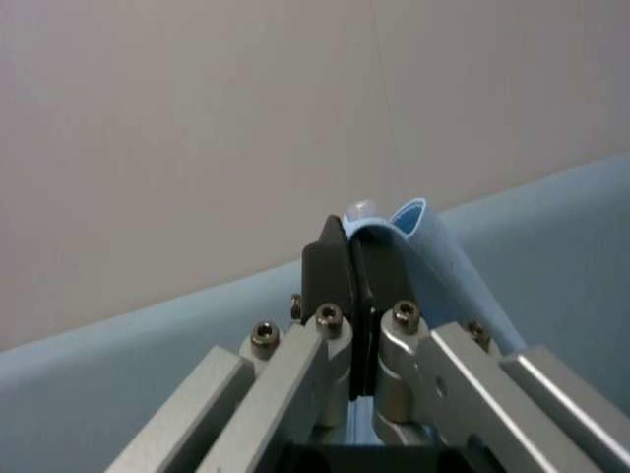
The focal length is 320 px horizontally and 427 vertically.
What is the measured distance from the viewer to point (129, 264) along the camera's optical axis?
76.1 cm

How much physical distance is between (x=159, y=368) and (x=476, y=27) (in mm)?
850

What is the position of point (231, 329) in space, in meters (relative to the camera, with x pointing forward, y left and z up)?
(0.670, 0.169, -0.143)

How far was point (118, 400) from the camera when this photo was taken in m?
0.723

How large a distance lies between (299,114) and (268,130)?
0.073 metres

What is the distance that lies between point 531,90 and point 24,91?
1081mm

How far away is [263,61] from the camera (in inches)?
26.09

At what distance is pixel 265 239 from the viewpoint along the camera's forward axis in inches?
28.86

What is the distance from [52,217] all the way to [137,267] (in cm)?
21.5

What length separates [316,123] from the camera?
2.229 ft

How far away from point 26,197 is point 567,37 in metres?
1.197

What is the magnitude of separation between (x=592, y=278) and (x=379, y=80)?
482 mm

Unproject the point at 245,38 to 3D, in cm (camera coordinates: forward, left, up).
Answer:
(65.7, 13.8, 30.9)

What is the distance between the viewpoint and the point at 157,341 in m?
0.699

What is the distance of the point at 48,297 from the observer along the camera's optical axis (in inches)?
30.88

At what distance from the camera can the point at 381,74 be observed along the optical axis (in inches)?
25.77

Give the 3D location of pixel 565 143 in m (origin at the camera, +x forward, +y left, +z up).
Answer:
(0.655, -0.524, 0.148)

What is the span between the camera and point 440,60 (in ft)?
2.107
